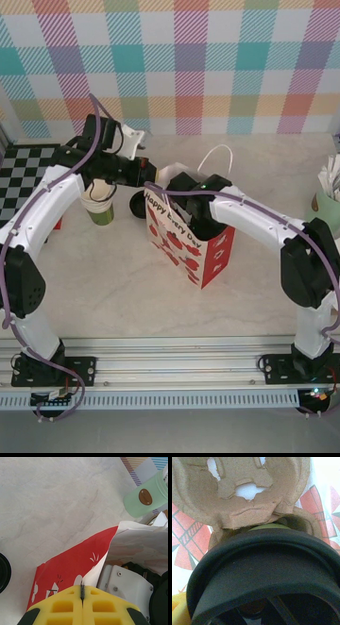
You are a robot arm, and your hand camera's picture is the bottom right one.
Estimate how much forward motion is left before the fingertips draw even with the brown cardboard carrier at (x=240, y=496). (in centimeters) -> Roughly 6.3 centimeters.
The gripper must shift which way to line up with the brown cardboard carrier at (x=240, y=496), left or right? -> Left.
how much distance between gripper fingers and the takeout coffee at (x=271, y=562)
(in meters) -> Roughly 0.042 meters.
